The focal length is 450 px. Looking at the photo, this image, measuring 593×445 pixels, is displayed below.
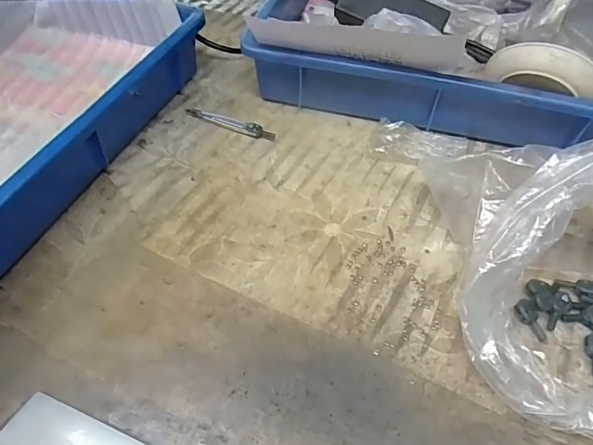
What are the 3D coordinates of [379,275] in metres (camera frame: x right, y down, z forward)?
(0.073, 0.047, 0.400)

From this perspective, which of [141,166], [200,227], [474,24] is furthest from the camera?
[474,24]

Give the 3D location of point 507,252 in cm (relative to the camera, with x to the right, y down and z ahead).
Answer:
(15.5, 2.2, 33.2)

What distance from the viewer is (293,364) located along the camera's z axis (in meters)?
0.348

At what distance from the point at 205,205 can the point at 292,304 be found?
0.136 metres

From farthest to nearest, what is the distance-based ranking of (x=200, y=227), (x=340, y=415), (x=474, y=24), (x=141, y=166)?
1. (x=474, y=24)
2. (x=141, y=166)
3. (x=200, y=227)
4. (x=340, y=415)

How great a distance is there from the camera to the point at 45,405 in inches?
12.36

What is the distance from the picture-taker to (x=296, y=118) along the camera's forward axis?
0.525m

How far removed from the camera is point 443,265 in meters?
0.409

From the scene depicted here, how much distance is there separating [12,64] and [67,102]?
102 millimetres

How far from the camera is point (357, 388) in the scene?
33.9cm

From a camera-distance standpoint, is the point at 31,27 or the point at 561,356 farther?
the point at 31,27

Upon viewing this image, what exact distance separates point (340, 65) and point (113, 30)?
0.297m

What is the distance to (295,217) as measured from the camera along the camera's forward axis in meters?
0.440

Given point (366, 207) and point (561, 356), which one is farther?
point (366, 207)

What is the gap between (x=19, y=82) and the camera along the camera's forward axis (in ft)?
1.706

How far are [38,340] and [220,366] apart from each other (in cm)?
14.5

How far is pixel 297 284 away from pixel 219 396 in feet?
0.368

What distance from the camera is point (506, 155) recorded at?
0.389m

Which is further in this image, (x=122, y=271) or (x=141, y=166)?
(x=141, y=166)

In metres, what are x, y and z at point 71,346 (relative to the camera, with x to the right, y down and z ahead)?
(-0.175, 0.096, 0.351)

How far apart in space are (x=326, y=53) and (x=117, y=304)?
1.021ft

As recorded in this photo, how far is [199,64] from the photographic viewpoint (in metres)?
0.569
